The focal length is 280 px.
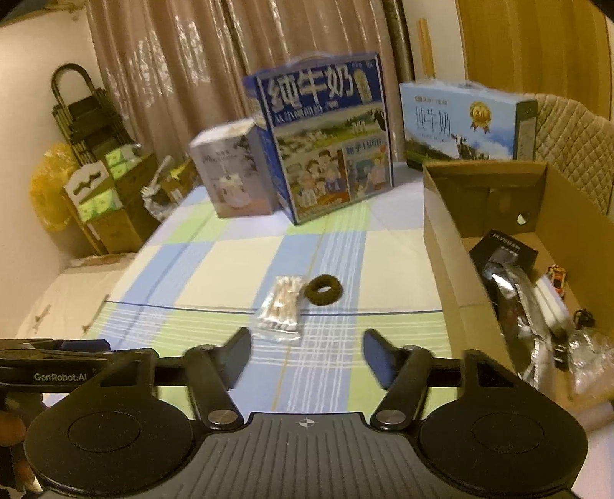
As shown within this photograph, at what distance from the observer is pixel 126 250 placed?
1.21 m

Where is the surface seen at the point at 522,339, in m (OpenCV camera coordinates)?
(0.190, 0.064, 0.194)

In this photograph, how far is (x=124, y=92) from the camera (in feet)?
4.62

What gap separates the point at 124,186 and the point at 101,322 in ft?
2.93

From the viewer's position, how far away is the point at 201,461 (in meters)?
0.04

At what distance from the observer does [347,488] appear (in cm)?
3.8

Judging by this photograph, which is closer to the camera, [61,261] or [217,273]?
[217,273]

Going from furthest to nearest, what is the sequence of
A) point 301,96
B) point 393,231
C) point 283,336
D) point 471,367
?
1. point 393,231
2. point 301,96
3. point 283,336
4. point 471,367

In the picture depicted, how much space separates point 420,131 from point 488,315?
515mm

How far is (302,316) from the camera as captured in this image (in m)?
0.37

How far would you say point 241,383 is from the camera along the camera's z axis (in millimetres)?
309

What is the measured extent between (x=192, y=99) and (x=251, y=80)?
1392mm

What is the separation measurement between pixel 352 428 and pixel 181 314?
16.64 inches

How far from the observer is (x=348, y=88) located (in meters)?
0.41

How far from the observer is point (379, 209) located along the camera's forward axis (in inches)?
20.44

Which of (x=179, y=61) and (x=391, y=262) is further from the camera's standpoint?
(x=179, y=61)

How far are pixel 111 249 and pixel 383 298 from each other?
137.8cm

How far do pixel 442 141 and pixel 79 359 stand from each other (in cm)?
64.2

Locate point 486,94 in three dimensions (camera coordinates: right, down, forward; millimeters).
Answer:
(321, -305, 367)

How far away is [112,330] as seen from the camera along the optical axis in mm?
421

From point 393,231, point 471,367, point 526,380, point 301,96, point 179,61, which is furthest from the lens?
point 179,61

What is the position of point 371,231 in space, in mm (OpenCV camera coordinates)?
(111, -59, 477)

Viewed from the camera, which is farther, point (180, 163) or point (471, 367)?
point (180, 163)
